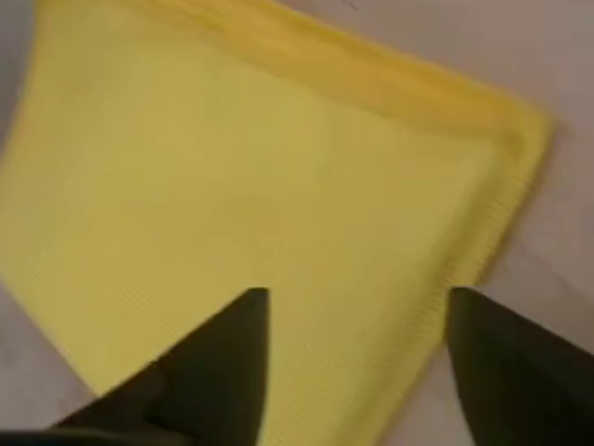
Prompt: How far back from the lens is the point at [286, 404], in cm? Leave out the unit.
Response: 18.2

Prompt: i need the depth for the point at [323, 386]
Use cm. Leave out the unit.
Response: 17.5

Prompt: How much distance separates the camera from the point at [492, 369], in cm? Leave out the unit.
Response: 8.5

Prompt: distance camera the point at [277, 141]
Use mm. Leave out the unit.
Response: 194

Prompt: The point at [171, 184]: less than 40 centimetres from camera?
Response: Yes.

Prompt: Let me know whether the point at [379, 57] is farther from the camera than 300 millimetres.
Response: No.

